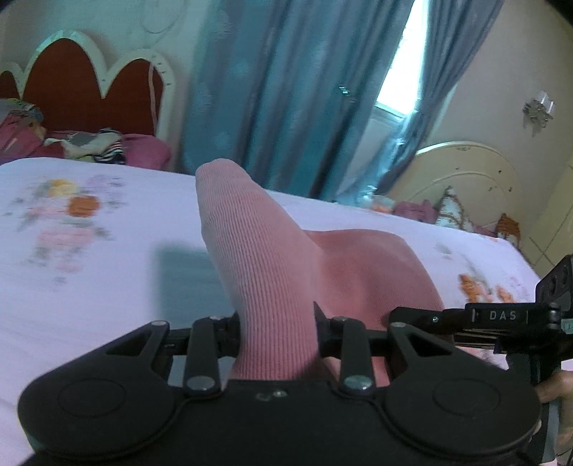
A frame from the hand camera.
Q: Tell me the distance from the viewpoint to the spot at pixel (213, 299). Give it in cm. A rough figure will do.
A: 30
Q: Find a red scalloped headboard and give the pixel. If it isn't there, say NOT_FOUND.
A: (82, 90)
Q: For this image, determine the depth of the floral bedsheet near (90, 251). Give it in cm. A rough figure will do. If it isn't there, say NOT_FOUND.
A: 29
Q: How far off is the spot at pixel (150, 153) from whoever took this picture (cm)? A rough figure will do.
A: 109
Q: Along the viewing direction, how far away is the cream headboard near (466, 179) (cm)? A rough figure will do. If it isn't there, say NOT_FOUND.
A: 146
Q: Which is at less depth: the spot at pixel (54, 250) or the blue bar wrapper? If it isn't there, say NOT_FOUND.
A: NOT_FOUND
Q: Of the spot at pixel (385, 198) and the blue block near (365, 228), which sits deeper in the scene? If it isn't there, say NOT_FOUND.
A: NOT_FOUND
